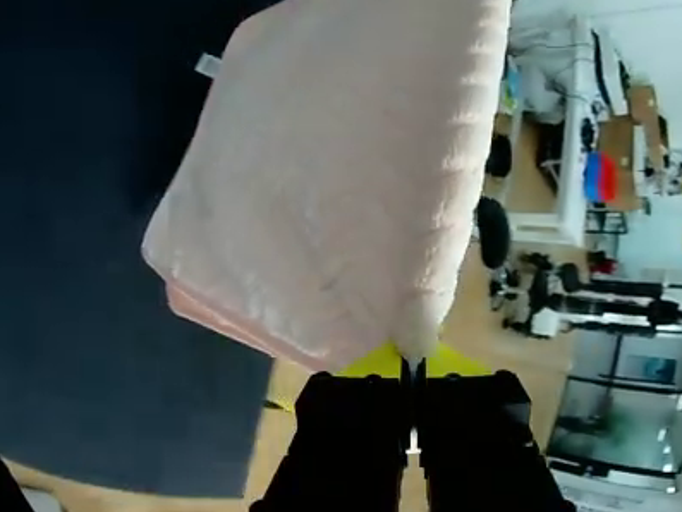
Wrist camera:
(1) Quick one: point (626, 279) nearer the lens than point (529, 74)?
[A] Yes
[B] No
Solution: [B]
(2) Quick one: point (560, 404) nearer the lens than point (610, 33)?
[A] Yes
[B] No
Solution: [B]
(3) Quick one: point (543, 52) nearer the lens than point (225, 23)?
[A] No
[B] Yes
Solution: [A]
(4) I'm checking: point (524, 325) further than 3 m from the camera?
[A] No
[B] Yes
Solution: [A]
